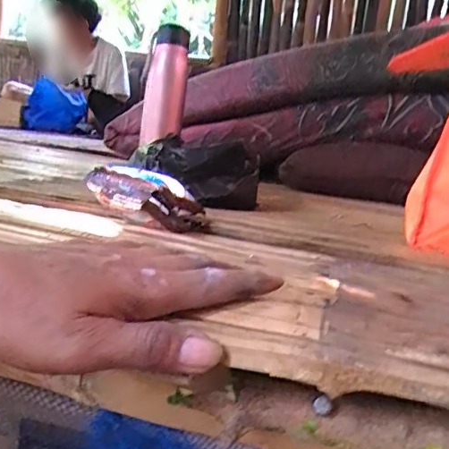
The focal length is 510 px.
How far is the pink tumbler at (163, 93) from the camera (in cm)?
83.2
